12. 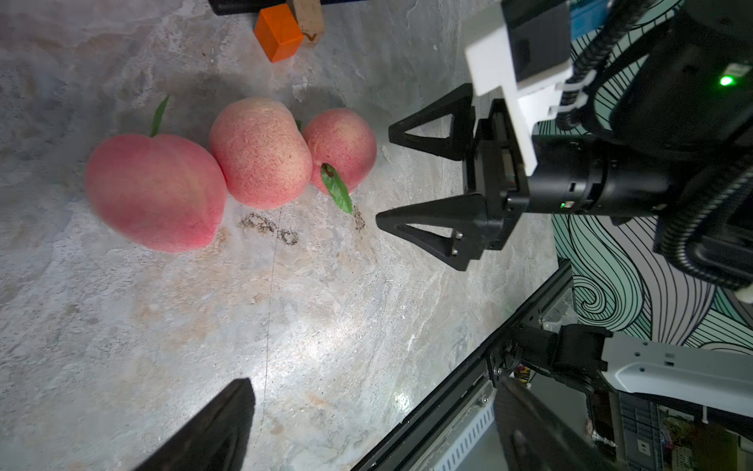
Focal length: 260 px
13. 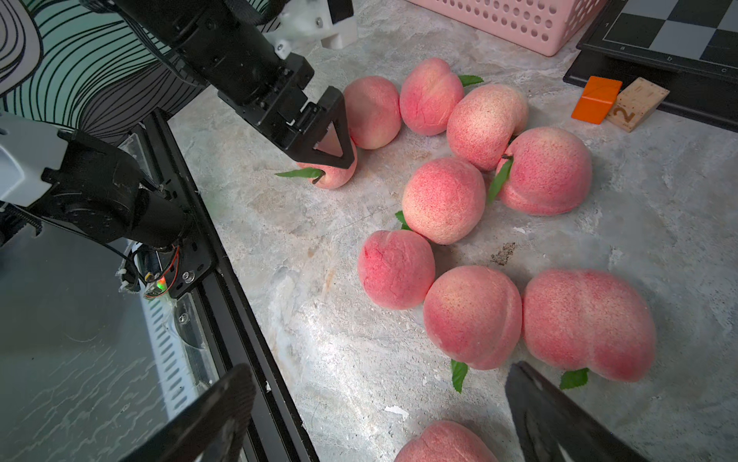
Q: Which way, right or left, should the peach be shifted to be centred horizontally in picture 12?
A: right
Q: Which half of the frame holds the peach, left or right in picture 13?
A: right
